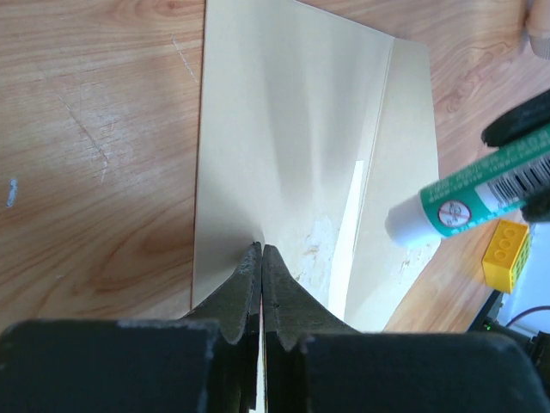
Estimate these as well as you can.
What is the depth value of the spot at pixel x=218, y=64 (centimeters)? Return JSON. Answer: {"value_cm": 11.7}
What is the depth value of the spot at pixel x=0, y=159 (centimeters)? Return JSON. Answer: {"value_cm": 8.3}
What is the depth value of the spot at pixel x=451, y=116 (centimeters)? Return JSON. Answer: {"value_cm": 26.9}
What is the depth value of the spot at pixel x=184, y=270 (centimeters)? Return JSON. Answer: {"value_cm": 13.1}
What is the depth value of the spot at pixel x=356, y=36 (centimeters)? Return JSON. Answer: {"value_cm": 16.3}
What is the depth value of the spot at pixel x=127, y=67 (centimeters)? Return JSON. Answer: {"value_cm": 9.7}
